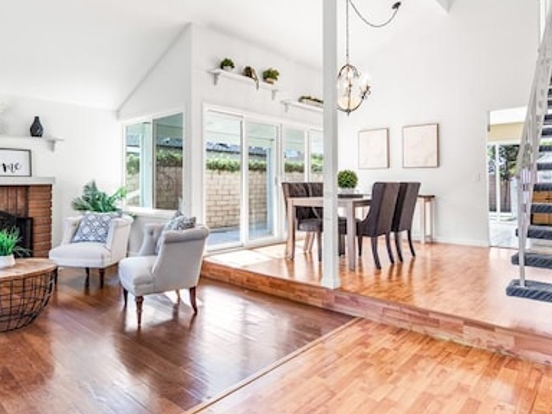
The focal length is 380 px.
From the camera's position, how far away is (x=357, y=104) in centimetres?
487

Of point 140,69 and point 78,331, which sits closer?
point 78,331

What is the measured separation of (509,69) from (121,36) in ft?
17.7

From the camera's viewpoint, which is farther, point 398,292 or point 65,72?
point 65,72

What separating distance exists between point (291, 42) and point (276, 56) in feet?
1.08

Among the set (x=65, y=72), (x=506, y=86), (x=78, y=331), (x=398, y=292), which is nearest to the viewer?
(x=78, y=331)

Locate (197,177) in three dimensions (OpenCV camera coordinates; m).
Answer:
(-1.05, -0.39, 4.92)

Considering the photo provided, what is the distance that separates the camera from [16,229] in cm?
467

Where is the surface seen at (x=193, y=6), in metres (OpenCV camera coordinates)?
(-1.03, -2.47, 4.52)

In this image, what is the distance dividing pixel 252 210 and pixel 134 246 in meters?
1.86

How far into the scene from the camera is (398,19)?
20.7 ft

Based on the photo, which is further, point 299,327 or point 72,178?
point 72,178

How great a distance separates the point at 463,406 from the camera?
82.5 inches

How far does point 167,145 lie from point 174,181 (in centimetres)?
53

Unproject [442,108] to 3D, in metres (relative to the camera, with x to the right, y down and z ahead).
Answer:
(2.58, -1.58, 6.32)

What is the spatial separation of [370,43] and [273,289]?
4895 mm

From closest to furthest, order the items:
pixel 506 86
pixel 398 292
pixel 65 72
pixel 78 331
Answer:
pixel 78 331
pixel 398 292
pixel 65 72
pixel 506 86

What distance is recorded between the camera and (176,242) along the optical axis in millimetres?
3189

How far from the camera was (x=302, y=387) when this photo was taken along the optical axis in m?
2.20

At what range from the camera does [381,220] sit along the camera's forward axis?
14.0 ft

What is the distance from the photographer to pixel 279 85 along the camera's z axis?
20.2ft

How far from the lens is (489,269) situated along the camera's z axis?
454 centimetres

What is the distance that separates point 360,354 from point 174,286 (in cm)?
164
